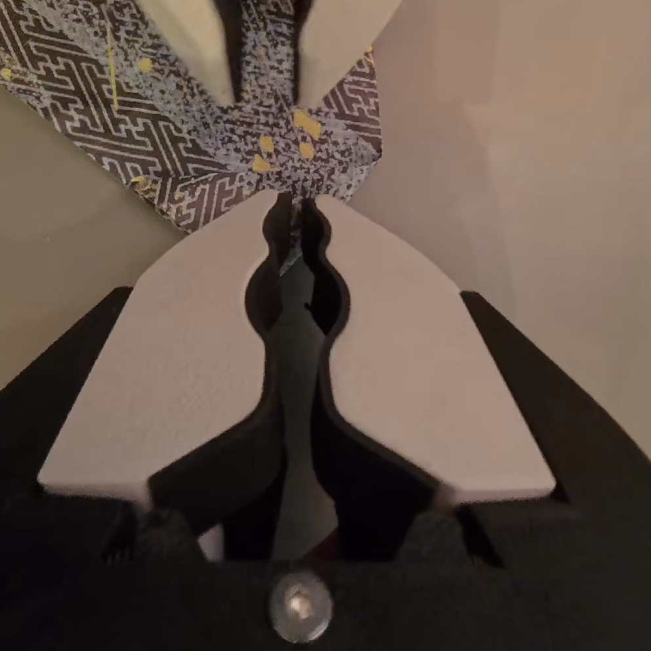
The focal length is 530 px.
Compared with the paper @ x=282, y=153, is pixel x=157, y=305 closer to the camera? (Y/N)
Y
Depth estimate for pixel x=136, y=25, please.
Around 13.1 centimetres.
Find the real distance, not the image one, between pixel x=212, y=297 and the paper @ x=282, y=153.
I get 6.6 centimetres.
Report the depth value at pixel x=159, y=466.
6.7 centimetres or so.
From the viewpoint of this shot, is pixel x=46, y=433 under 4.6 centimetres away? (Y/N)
N
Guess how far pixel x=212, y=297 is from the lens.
It's about 9.2 centimetres away.
